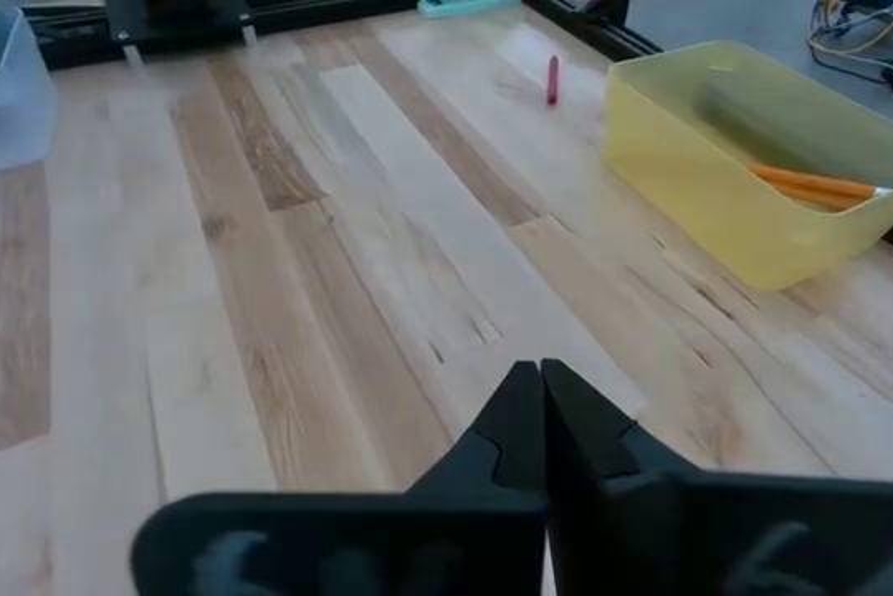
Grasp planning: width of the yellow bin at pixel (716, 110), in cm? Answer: 19.3
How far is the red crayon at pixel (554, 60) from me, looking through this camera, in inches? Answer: 20.5
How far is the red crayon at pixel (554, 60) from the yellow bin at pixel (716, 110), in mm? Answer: 165
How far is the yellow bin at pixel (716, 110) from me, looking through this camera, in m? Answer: 0.438
